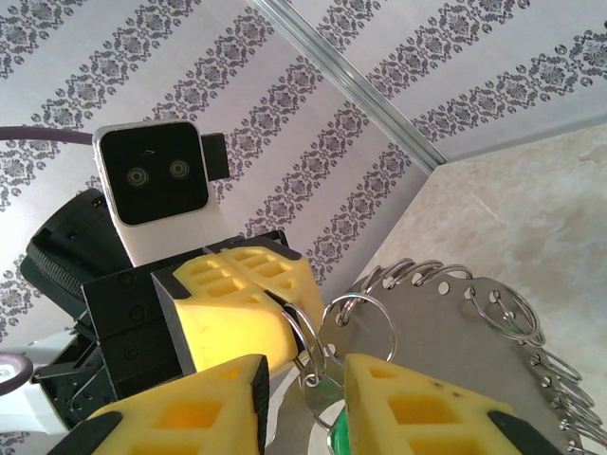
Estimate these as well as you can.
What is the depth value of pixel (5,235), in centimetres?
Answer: 62.9 centimetres.
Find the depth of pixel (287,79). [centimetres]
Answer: 76.0 centimetres.
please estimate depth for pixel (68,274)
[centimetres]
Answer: 21.6 centimetres.
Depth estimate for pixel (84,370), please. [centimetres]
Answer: 24.1 centimetres.
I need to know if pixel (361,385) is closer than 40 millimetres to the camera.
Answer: No.
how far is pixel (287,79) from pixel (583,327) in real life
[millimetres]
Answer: 653 millimetres.
